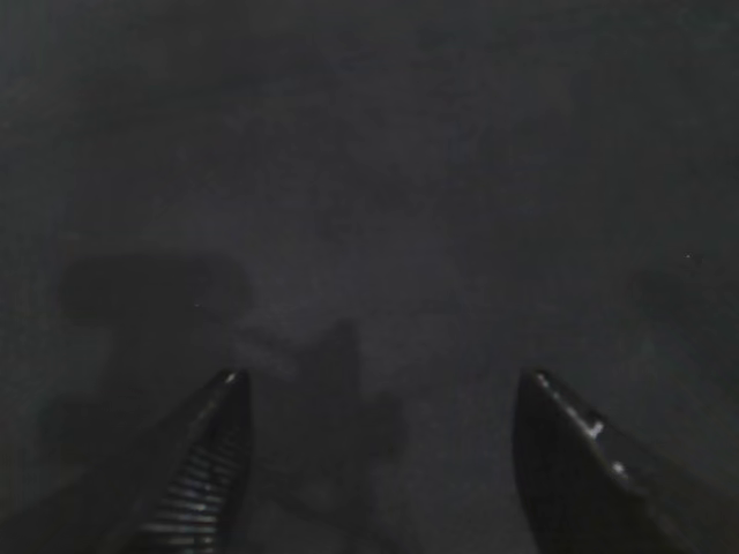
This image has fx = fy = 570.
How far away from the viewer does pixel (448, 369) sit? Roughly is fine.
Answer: 25 centimeters
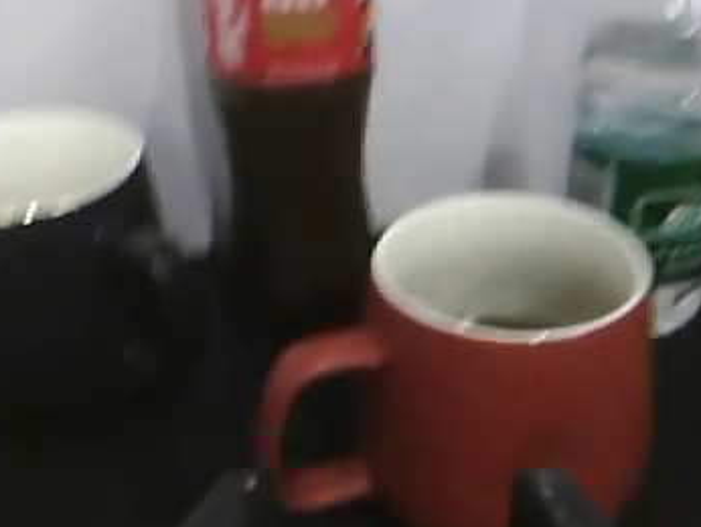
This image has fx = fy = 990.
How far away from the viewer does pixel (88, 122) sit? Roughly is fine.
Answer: 38 centimeters
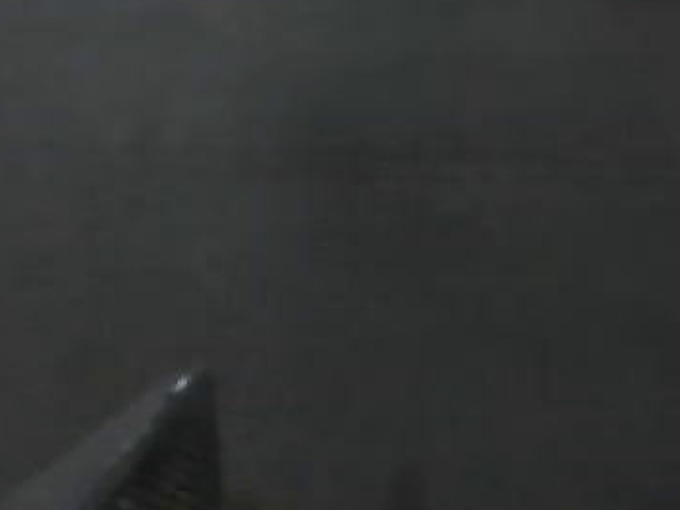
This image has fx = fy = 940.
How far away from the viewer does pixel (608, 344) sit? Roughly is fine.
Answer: 32 centimeters
